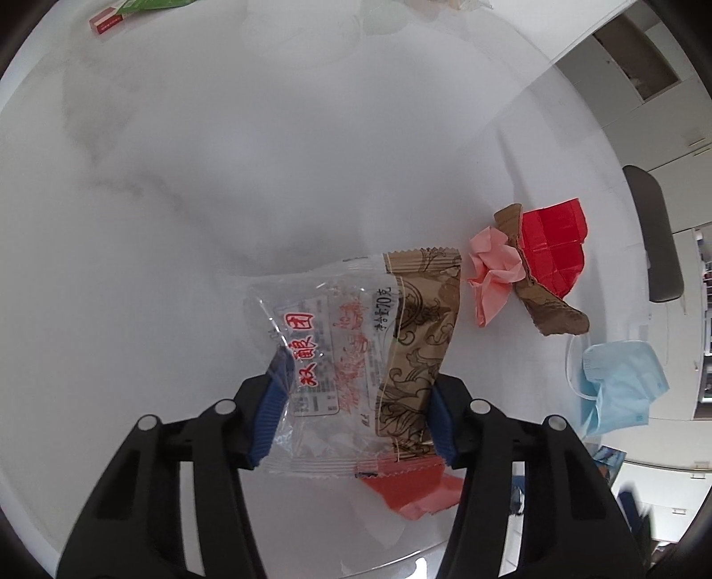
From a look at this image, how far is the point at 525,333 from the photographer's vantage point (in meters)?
0.175

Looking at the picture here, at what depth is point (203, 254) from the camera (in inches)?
4.95

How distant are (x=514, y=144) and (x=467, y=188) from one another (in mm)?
108

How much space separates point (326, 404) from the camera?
0.096 m

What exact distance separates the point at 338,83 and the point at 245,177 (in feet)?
0.348

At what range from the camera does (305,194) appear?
14.4cm

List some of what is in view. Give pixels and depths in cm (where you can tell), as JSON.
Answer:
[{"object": "crumpled pink paper", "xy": [491, 274], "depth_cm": 13.9}, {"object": "green packet", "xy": [133, 9]}, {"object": "orange-red paper scrap", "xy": [413, 492], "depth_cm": 11.7}, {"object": "light blue face mask", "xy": [623, 387]}]

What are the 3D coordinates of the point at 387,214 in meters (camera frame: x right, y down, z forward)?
(0.021, -0.044, 0.156)

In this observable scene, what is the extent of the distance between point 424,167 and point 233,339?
0.158m

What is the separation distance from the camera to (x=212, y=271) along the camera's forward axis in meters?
0.126

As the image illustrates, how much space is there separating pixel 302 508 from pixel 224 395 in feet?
0.269

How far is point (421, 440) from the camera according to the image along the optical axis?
9.1 centimetres

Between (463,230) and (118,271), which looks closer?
(118,271)

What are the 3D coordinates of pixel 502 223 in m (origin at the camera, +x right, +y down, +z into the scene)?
(0.093, -0.041, 0.147)

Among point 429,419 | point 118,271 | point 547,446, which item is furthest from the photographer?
point 118,271

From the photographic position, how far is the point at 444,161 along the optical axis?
175mm

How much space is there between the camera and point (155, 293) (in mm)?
116
